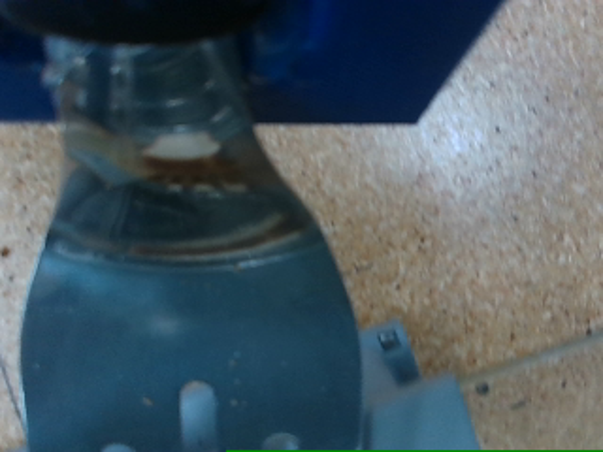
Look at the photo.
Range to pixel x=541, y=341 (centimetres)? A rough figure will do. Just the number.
16
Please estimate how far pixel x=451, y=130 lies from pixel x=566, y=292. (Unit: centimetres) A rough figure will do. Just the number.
5
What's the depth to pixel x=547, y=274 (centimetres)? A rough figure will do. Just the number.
16
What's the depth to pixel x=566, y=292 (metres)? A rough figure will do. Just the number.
0.16
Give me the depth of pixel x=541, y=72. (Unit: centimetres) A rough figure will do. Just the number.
16
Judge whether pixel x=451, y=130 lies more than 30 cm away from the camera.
No.
